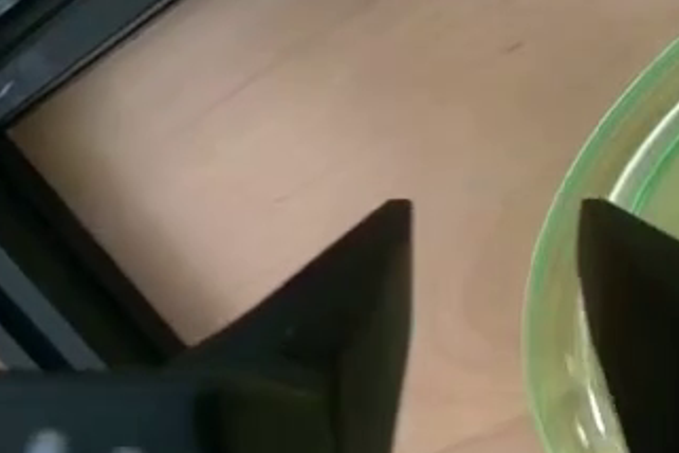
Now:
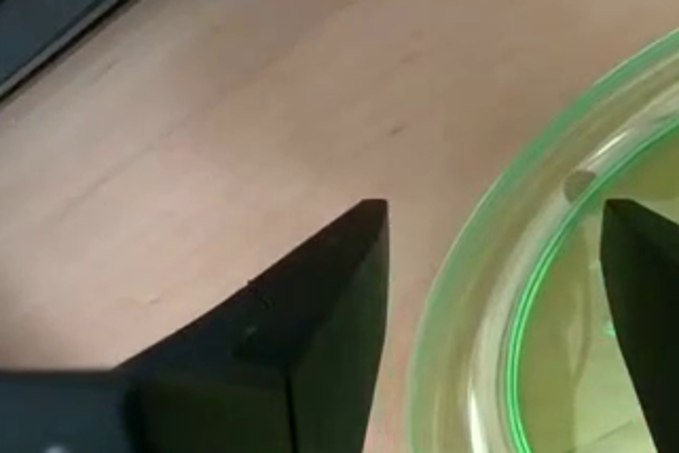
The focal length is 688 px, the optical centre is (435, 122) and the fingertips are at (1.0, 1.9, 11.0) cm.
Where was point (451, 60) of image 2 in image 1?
out of view
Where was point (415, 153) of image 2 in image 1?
[534, 69]
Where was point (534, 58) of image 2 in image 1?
out of view
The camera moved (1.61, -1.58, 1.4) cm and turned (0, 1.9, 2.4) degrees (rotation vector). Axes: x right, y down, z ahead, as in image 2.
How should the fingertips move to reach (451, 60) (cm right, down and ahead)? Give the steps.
Same point in image 1: out of view, so can't triangulate
Depth ≈ 11.0 cm
Right of the camera = (x − centre x) × depth / focal length = (451 − 435) × 11.0 / 688 = 0.3 cm
Down from the camera = (y − centre y) × depth / focal length = (60 − 122) × 11.0 / 688 = -1.0 cm
Offset = (right, down, depth) − fingertips = (0.3, -1.0, 11.0) − (1.0, 1.9, 11.0) = (-0.7, -2.9, 0.0) cm
Would the fingertips close on that exact spot? no
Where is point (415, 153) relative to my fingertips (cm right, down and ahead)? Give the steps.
Same point in image 1: (534, 69)
Lens distortion: small
Without the rotation = (534, 69) rotated by (0, -1.9, -2.4) degrees = (509, 66)
Shift in x = 509 − 415 = 94 px
Pixels from centre = 509 − 435 = 74 px
Depth = (focal length × move right − pixels from centre × move ahead) / shift = (688 × 1.61 − 74 × 1.4) / 94 = (1107.68 − 103.6) / 94 = 1004.08 / 94 = 10.7 cm
Right of the camera = (x − centre x) × depth / focal length = (415 − 435) × 10.7 / 688 = -0.3 cm
Down from the camera = (y − centre y) × depth / focal length = (153 − 122) × 10.7 / 688 = 0.5 cm
Offset = (right, down, depth) − fingertips = (-0.3, 0.5, 10.7) − (1.0, 1.9, 11.0) = (-1.3, -1.4, -0.3) cm
Would the fingertips close on that exact spot? maybe
